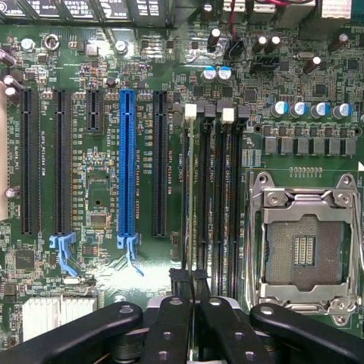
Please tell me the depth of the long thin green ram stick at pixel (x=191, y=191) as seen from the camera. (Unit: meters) Its depth is about 0.190 meters.
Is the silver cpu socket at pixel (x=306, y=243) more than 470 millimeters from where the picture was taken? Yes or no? no
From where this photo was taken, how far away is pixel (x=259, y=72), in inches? 7.7 inches or so.
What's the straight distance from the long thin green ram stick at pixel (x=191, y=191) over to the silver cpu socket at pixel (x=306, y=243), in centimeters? About 8.4 centimeters, straight-line.
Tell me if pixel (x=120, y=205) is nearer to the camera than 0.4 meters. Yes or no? yes
